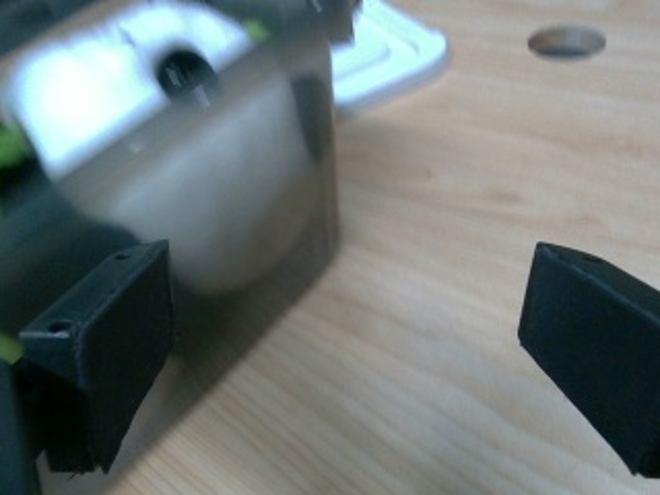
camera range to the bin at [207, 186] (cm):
14.6
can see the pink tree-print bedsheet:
no
